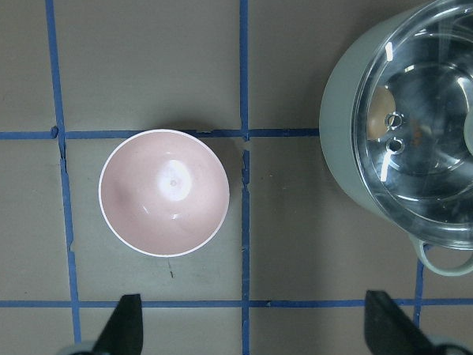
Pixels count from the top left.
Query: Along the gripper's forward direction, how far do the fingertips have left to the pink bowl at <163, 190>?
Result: About 0.314m.
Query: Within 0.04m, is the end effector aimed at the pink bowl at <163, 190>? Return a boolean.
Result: False
